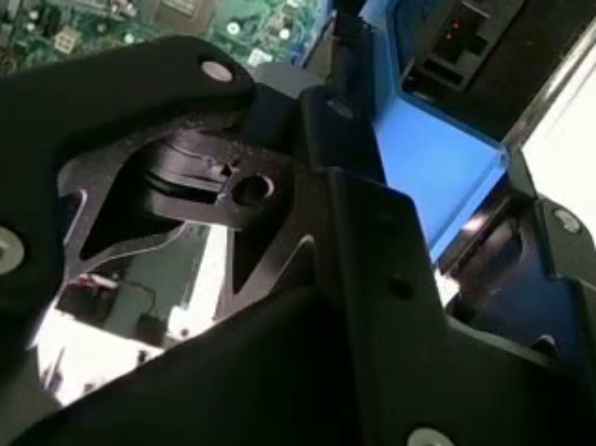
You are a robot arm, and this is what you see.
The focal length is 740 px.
- viewer distance to the surface at <89, 220> (centimetres): 9.5
- viewer distance to the surface at <276, 319> (centimetres): 8.1
- viewer distance to the surface at <265, 150> (centimetres): 11.1
- viewer distance to the surface at <403, 225> (centimetres): 9.1
- viewer distance to the surface at <267, 398> (centimetres): 7.3
- viewer distance to the surface at <163, 291> (centimetres): 42.6
- the surface at <42, 177> depth value (centimetres): 7.8
